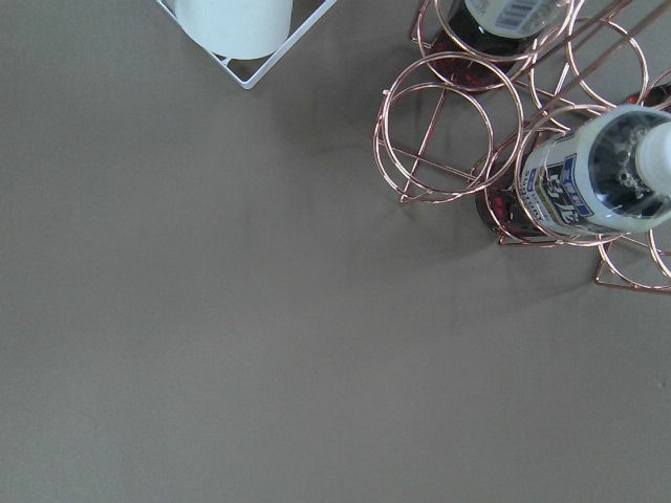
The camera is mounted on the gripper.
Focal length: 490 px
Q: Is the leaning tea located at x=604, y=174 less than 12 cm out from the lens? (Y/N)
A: N.
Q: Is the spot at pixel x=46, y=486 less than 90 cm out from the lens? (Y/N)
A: Y.
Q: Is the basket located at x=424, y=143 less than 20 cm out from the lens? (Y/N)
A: N.
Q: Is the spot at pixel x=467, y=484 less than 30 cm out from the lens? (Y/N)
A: N.
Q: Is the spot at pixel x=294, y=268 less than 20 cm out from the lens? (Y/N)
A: N.
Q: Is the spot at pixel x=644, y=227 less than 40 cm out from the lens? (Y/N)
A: Y.
